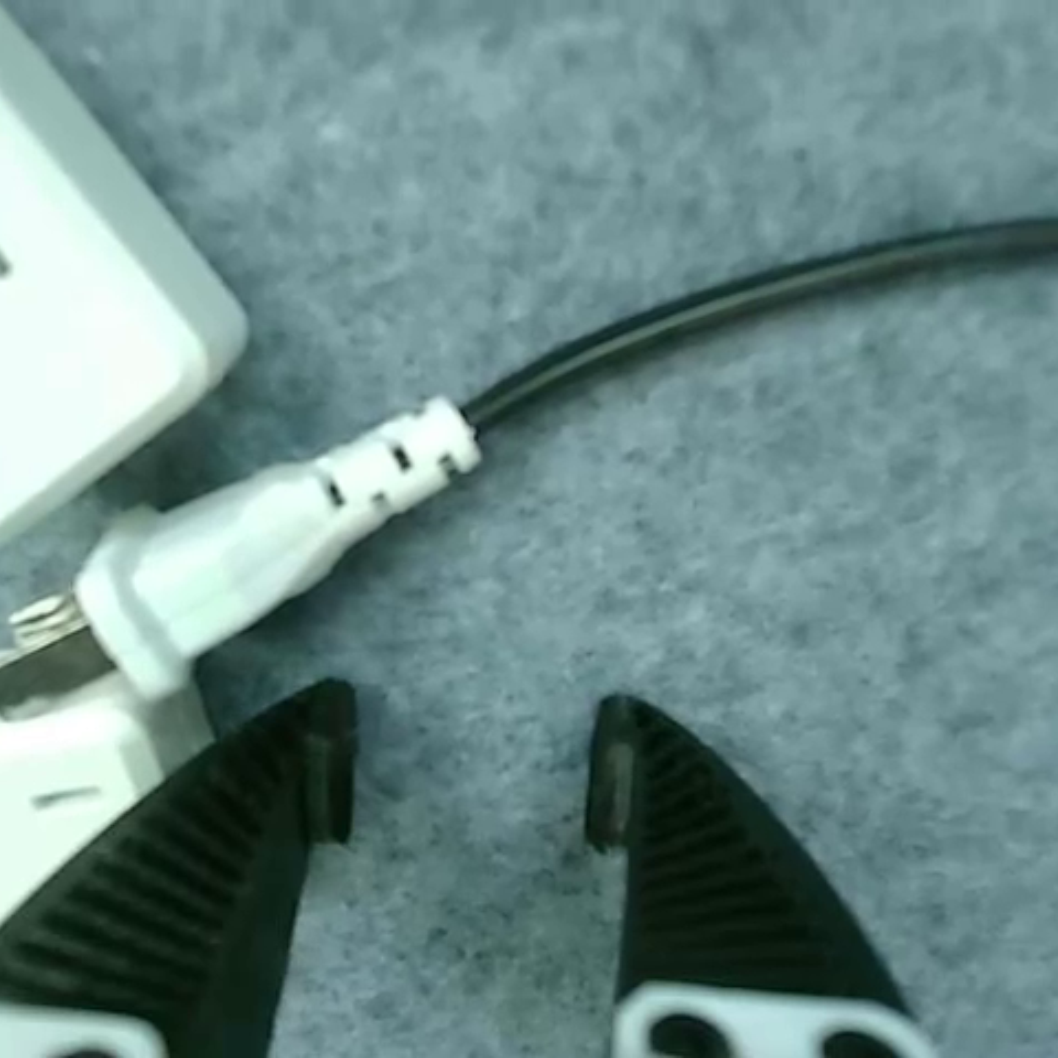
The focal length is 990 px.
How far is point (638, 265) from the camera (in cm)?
9.7
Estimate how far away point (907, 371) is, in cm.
10.2
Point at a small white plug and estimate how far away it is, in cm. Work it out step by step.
Location: (175, 583)
Endpoints: (8, 711), (398, 416)
Size in the image = √((398 − 8)² + (711 − 416)²) = 489 px
True size ≈ 4.6 cm
Depth = focal length × true size / size in the image = 990 × 4.6 / 489 = 9.3 cm
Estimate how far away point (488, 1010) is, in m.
0.14
